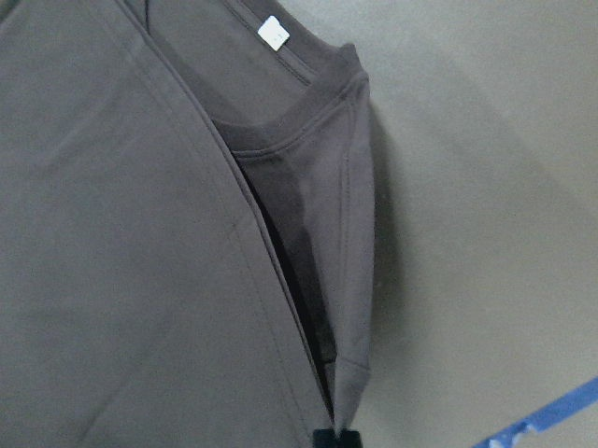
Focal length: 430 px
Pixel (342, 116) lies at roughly 8.7 inches from the camera.
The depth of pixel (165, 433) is 10.3 inches.
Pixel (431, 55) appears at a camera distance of 9.2 inches.
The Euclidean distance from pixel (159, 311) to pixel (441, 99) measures 8.1 inches.
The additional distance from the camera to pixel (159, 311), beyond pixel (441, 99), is 1.4 inches.
